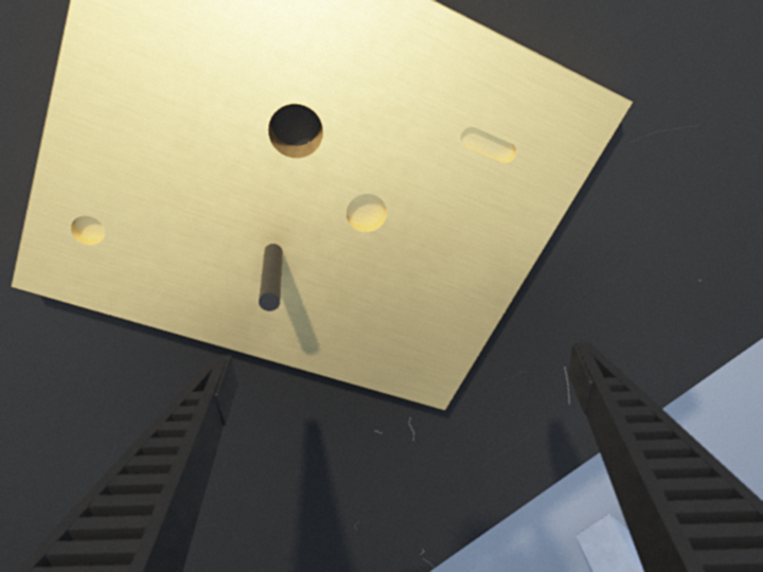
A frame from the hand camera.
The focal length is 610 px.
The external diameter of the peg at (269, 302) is 0.007 meters.
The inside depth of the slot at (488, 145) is 0.003 meters.
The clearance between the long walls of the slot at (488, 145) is 0.008 meters.
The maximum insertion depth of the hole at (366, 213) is 0.006 meters.
